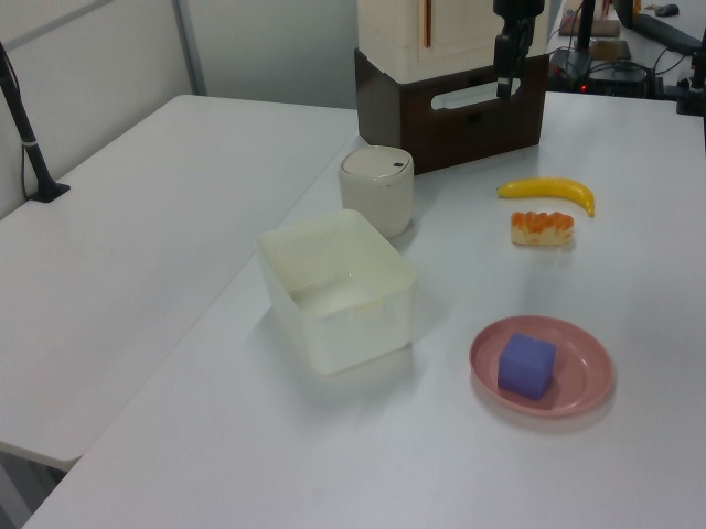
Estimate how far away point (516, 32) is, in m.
0.993
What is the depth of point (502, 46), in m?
0.984
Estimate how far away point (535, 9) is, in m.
0.976
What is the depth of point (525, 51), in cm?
107.7
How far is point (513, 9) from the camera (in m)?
0.975
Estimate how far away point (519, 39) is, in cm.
101.1
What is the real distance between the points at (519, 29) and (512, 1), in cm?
4.4
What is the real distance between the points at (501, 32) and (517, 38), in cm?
3.0
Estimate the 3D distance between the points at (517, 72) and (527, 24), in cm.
9.4
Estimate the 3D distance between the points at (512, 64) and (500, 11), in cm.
7.9
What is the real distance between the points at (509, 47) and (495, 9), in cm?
6.7
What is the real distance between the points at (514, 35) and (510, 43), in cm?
2.7
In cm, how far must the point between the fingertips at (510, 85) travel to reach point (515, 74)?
3.6
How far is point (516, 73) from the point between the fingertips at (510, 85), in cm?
3.6
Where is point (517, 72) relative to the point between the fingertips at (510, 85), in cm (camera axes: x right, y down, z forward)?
1.7, -2.7, 1.8
